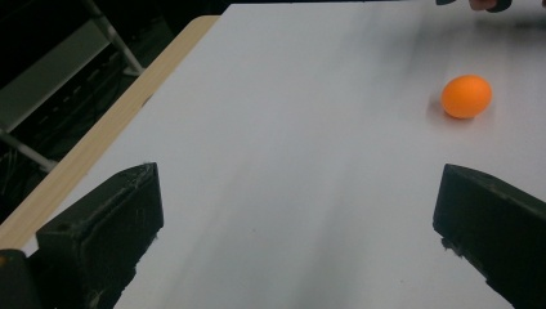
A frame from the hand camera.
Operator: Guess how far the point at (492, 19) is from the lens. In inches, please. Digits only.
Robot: 13.5
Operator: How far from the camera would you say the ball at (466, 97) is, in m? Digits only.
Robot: 0.249
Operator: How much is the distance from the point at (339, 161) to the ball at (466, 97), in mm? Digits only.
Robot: 126
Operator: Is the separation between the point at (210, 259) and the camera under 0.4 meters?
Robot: yep
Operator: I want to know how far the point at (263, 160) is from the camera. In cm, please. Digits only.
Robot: 29.9
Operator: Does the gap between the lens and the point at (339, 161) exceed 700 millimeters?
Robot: nope
